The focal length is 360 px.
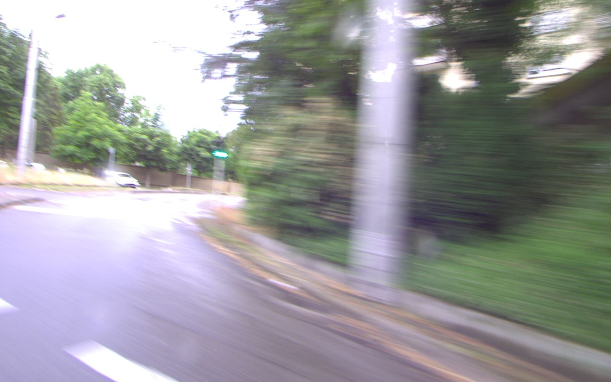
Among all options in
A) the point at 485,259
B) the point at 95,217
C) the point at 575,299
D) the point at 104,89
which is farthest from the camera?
the point at 104,89

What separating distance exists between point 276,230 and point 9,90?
35556 mm

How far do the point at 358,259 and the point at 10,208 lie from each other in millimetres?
9652

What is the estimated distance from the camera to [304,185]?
246 inches

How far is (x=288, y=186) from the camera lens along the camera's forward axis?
20.8ft

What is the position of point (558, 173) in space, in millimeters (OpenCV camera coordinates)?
(4272, -275, 6118)

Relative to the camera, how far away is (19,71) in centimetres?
3171

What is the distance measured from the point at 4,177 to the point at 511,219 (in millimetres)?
21063

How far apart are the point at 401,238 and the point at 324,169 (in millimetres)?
1836

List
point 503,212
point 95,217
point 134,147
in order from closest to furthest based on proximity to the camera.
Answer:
point 503,212 < point 95,217 < point 134,147

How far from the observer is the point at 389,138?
4.90m

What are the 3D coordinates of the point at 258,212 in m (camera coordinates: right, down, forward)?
(-1.20, 0.52, 9.24)

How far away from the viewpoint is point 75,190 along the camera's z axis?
17873mm

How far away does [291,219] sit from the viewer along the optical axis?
6.58m

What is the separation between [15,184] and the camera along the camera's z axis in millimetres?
16898

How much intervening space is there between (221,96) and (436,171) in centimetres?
573

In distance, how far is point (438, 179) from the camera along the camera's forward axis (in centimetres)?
541

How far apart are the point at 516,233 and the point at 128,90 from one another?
229ft

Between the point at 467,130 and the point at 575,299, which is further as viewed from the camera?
the point at 467,130

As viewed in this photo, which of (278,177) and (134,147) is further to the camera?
(134,147)

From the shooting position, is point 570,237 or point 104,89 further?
point 104,89

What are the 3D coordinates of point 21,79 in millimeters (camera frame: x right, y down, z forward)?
(-24876, -9370, 31796)

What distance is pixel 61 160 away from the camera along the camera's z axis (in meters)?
36.6
